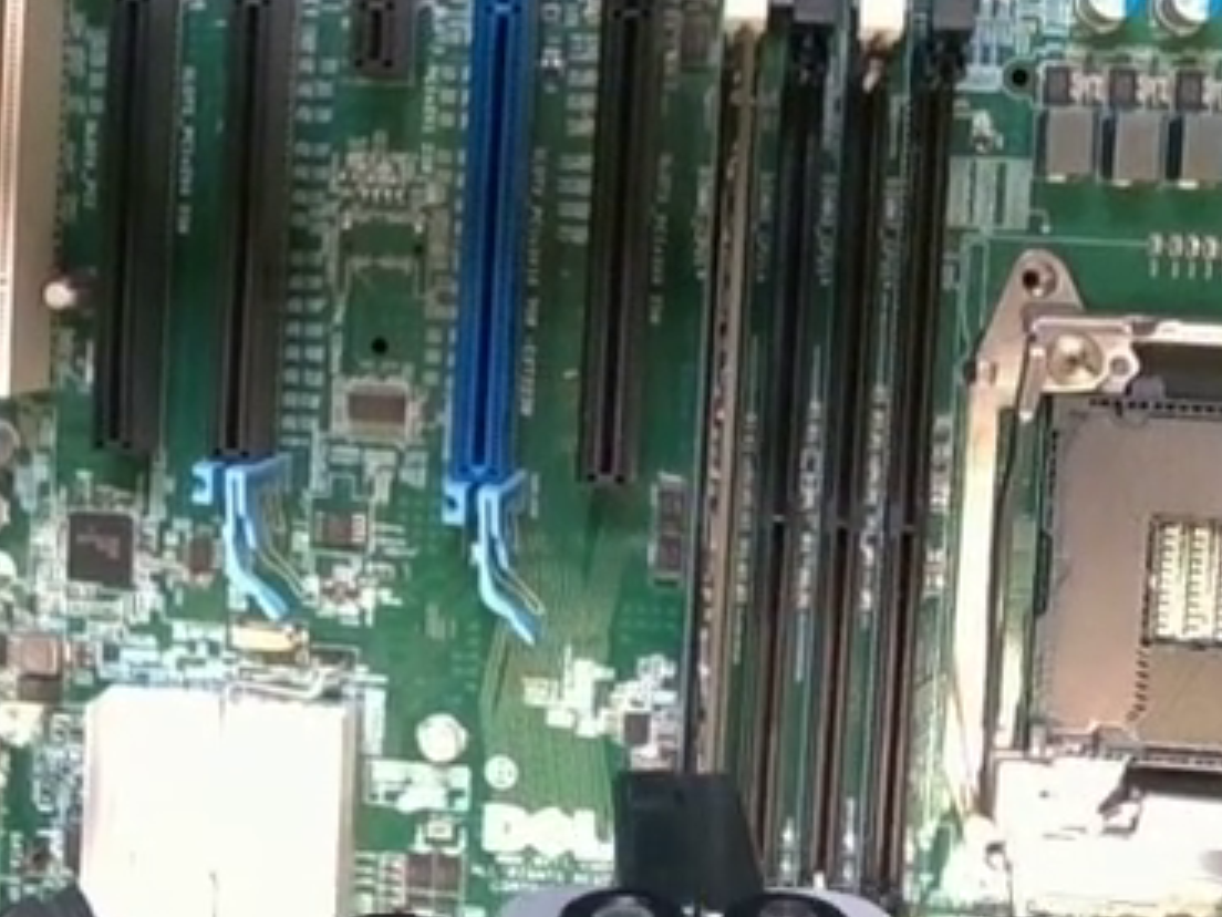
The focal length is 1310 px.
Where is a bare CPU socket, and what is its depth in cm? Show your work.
Position in the image: (1203, 569)
Edge pixels: (1188, 763), (1213, 409)
Size in the image = sqrt((1213 - 1188)^2 + (763 - 409)^2) = 355 px
True size ≈ 5.7 cm
Depth = focal length * true size / size in the image = 1310 * 5.7 / 355 = 21.0 cm
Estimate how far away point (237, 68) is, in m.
0.21
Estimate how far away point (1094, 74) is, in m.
0.21
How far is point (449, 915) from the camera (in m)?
0.22
